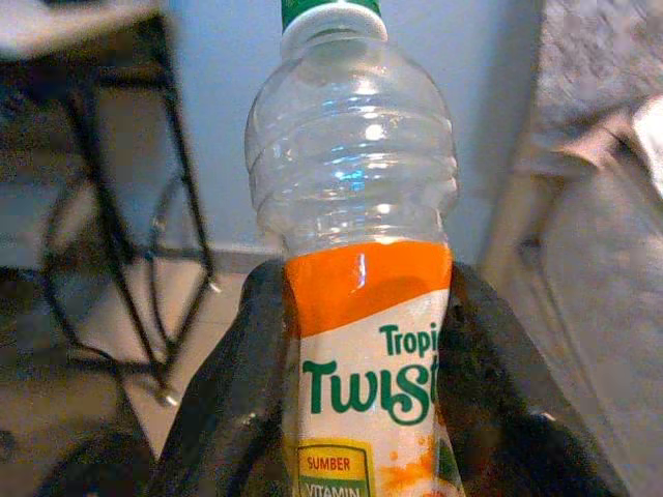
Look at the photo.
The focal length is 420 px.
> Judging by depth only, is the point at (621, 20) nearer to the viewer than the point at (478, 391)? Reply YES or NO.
NO
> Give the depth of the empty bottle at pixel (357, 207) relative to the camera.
Around 0.079 metres.
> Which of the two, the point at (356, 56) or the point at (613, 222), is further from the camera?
It's the point at (613, 222).
